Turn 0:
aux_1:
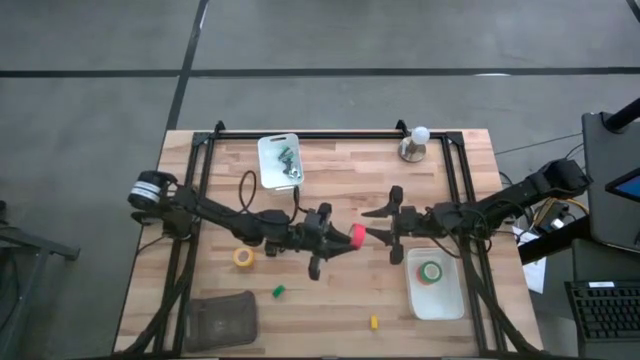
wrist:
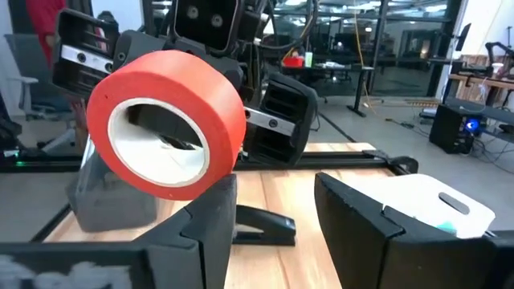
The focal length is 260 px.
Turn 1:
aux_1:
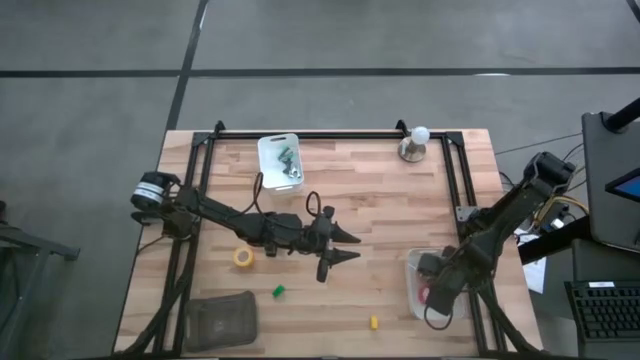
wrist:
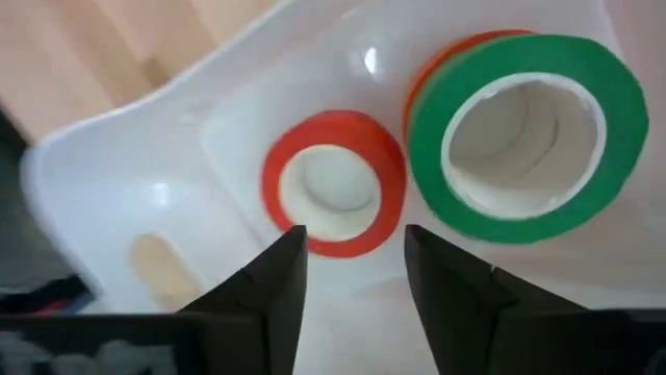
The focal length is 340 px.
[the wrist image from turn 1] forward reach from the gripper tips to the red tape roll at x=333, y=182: 5.7 cm
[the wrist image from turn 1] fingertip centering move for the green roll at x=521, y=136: right by 6.7 cm and up by 2.6 cm
